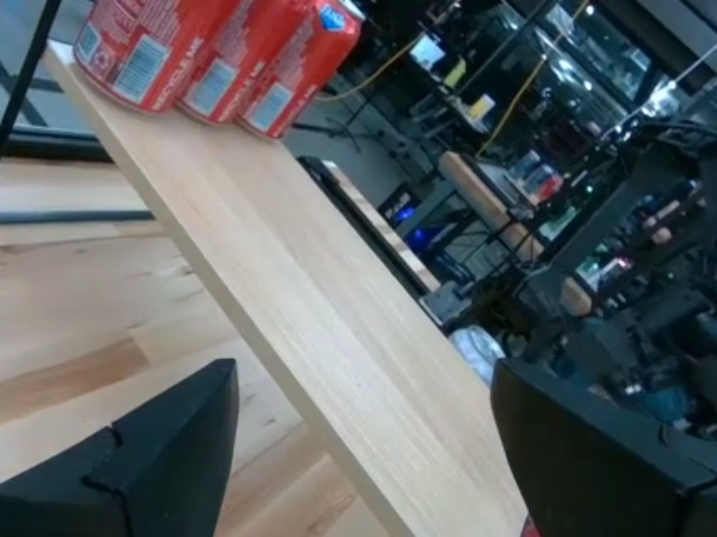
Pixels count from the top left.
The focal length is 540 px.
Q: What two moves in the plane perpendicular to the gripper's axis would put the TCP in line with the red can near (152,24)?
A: left: 10.3 centimetres, then up: 9.0 centimetres
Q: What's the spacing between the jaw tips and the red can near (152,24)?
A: approx. 27.5 centimetres
